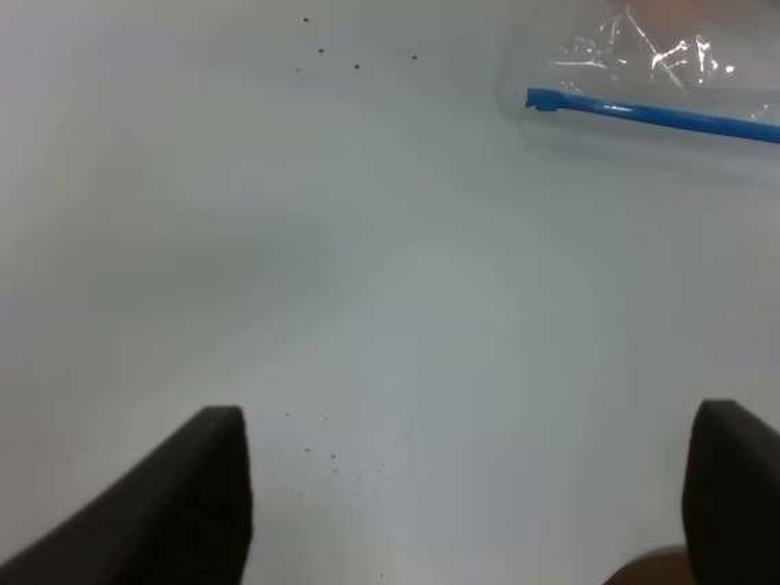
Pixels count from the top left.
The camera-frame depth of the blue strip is 479 millimeters.
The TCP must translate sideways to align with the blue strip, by 53 millimeters to the right.
